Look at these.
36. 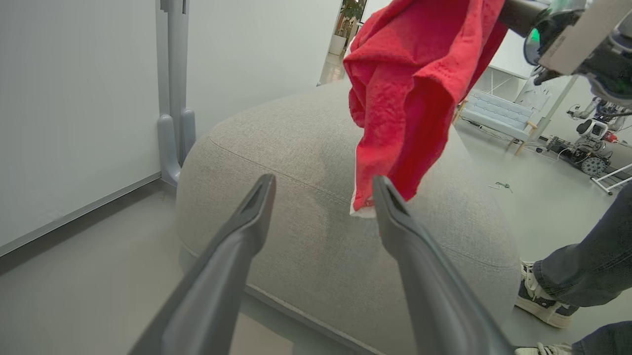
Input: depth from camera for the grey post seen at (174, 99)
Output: 589mm
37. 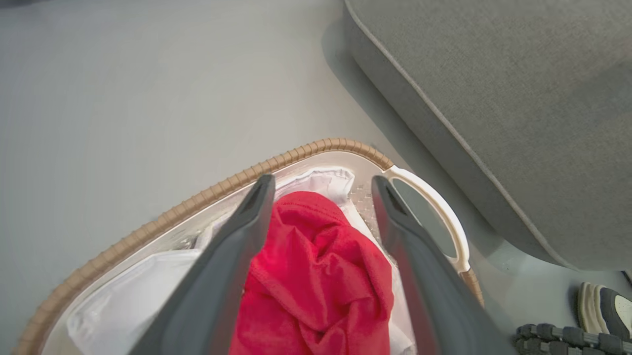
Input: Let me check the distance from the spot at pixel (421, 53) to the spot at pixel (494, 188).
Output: 211mm
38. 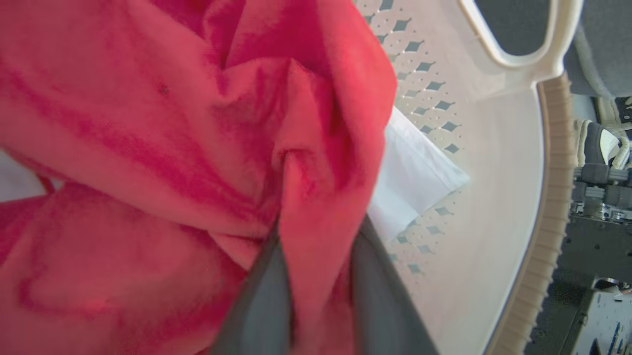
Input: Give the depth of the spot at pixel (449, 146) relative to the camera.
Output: 146mm
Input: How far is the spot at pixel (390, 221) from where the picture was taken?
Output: 158mm
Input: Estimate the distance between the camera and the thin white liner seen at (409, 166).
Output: 153mm
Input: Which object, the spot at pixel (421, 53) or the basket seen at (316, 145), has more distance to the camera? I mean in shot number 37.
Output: The spot at pixel (421, 53)
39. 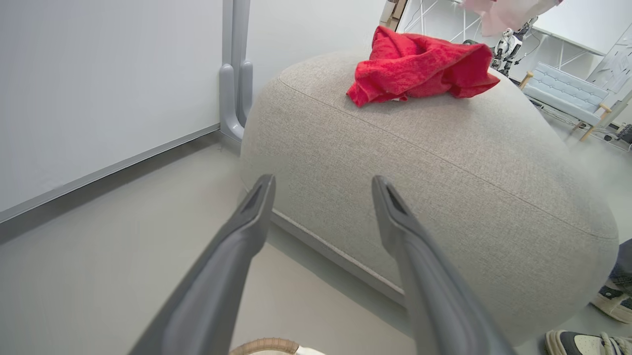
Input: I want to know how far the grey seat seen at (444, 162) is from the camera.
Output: 289mm
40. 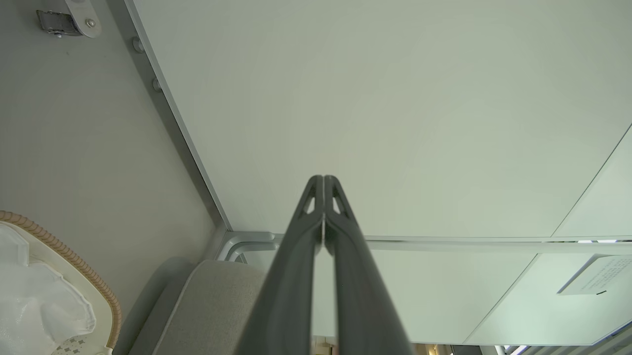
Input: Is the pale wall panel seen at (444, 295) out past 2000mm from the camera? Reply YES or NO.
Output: NO
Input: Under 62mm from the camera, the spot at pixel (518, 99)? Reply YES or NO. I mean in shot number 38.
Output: NO
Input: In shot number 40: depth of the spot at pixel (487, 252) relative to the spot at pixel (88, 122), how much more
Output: 320mm
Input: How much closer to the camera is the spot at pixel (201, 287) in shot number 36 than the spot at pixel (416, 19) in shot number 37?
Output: 234mm
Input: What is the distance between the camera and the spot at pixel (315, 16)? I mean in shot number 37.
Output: 499mm
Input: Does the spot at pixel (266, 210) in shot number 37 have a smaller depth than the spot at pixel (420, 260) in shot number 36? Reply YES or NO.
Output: NO
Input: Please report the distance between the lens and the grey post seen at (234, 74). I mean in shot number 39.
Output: 600mm
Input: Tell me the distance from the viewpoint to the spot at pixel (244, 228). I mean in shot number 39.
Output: 78mm
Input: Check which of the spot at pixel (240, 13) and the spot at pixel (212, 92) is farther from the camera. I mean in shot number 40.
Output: The spot at pixel (212, 92)
